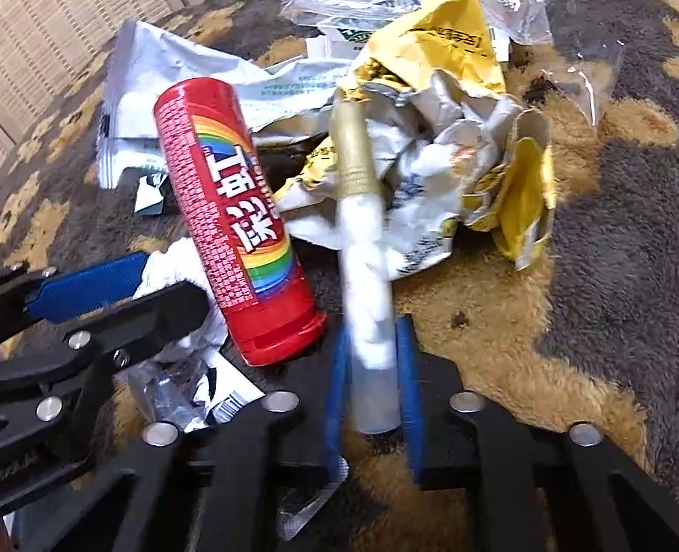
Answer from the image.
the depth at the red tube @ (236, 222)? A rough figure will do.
111 mm.
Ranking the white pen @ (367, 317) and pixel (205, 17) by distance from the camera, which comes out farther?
Pixel (205, 17).
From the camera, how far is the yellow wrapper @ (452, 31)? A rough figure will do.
105 mm.
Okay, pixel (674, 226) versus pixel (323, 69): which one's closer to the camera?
Pixel (674, 226).
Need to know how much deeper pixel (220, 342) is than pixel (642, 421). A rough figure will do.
61 mm.
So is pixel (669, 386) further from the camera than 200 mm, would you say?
No.
